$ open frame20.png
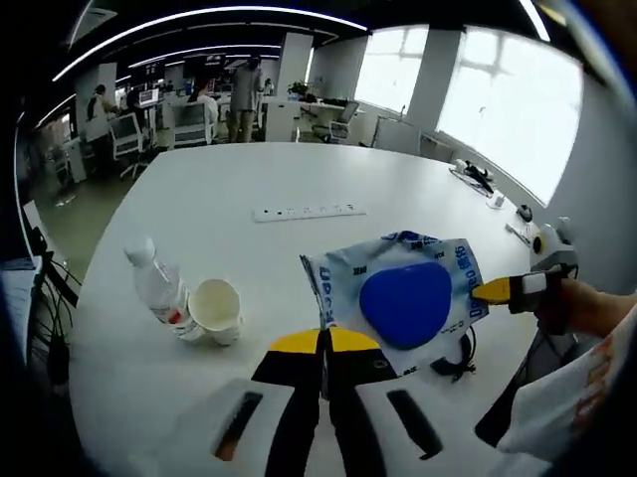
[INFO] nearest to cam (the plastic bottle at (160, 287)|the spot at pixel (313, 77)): plastic bottle at (160, 287)
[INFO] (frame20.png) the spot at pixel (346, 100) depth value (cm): 294
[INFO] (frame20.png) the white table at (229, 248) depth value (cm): 38
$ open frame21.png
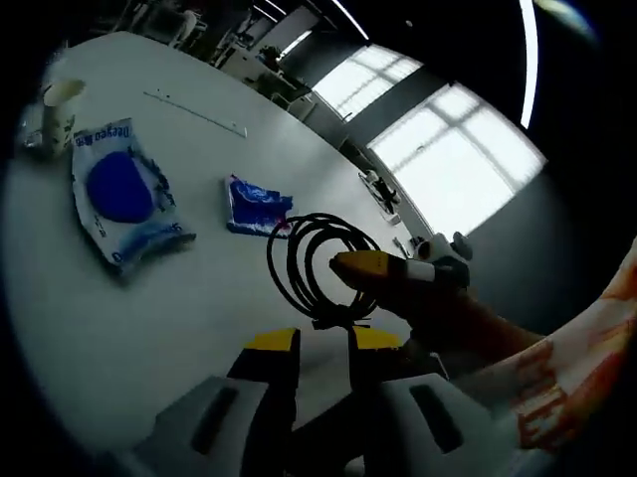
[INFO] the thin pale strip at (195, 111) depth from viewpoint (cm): 34
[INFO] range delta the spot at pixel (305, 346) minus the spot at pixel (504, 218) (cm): -134
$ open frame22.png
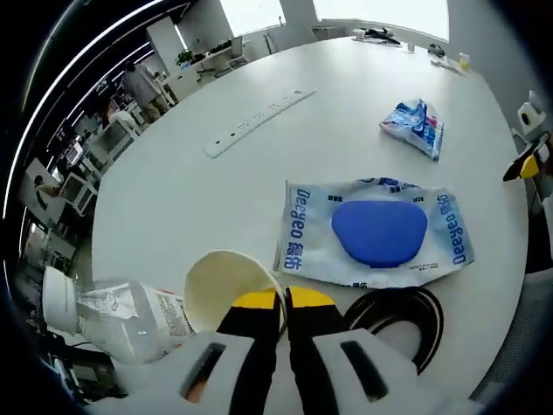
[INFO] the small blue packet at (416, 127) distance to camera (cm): 20
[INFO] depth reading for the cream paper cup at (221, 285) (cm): 12
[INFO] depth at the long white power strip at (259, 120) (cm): 35
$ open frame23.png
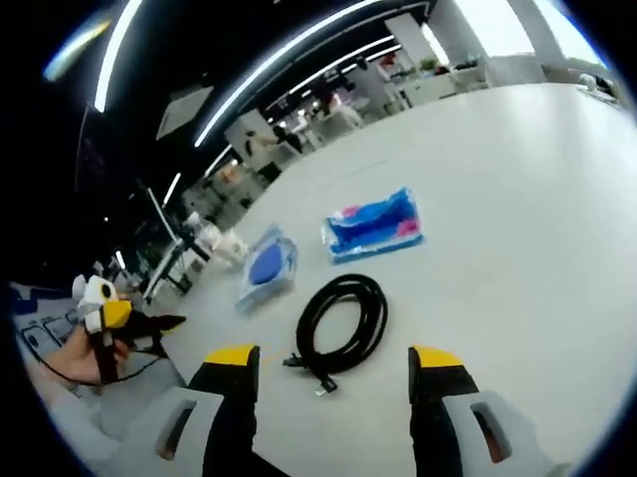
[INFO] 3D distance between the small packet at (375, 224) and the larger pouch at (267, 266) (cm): 21
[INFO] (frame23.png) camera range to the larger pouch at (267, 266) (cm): 37
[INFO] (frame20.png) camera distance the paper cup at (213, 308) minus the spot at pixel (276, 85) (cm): -416
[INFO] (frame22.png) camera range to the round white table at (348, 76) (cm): 40
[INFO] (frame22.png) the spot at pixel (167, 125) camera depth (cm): 53
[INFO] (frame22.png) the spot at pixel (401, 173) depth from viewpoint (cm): 20
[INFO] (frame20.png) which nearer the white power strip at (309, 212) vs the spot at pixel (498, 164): white power strip at (309, 212)
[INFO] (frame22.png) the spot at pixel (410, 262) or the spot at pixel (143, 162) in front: spot at pixel (410, 262)
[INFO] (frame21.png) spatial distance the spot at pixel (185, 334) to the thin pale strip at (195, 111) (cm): 45
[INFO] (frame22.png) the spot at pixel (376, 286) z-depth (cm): 14
